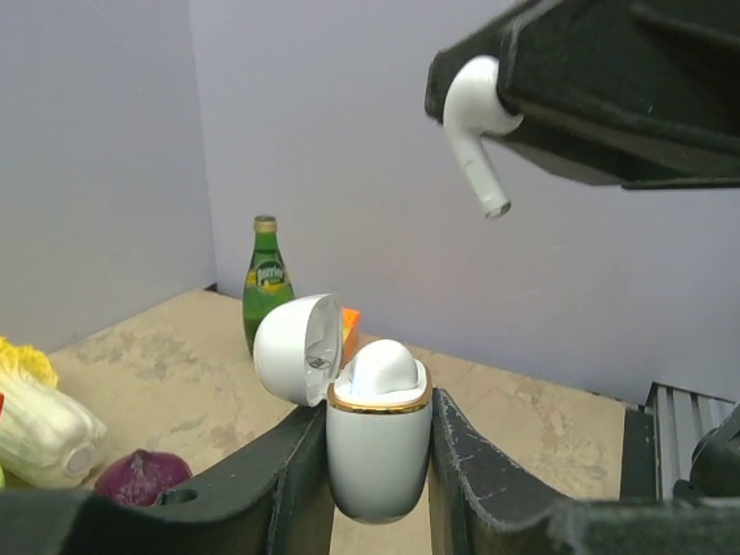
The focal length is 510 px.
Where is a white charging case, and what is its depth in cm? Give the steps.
Location: (381, 395)
Edge pixels: (298, 299), (418, 496)
Span in pixels = sqrt((418 - 298)^2 + (496 - 299)^2) = 231 px
Real span: about 5.0 cm
Depth = focal length * real span / span in pixels = 510 * 5.0 / 231 = 11.0 cm
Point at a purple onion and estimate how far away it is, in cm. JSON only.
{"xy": [133, 480], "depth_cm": 40.6}
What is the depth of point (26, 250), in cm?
60.2
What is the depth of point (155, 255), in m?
0.781
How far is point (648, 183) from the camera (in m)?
0.149
